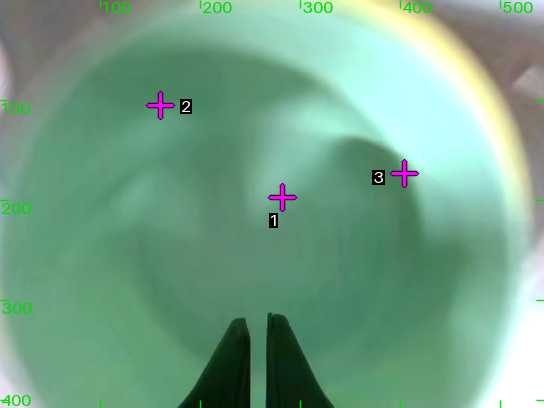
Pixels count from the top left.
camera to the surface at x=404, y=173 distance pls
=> ~14.2 cm
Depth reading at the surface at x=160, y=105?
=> ~15.5 cm
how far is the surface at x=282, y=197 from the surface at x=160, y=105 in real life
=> ~6.6 cm
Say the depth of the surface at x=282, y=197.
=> ~14.9 cm
